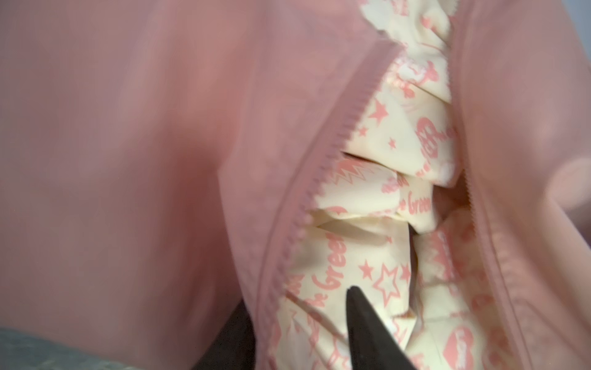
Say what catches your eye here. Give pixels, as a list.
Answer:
- jacket (128, 160)

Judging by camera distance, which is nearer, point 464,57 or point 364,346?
point 364,346

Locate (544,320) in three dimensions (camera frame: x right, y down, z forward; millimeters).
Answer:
(136, 72, 115)

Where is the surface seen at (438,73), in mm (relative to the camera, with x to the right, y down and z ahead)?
(89, -64, 132)

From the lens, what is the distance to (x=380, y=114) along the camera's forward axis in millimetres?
118

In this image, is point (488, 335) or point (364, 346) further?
point (488, 335)

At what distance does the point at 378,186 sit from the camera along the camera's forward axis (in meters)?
0.114

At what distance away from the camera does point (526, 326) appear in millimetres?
117

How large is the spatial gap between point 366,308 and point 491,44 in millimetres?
160

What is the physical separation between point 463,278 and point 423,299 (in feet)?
0.097

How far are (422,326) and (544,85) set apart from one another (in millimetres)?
151

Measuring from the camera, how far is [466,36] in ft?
0.445

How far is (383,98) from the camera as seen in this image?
120 mm

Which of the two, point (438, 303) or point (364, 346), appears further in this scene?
point (438, 303)

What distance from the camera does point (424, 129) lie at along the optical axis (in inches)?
5.03

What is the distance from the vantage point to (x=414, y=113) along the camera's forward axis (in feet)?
0.418

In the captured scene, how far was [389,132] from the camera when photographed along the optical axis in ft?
0.393

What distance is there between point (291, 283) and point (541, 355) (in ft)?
0.455
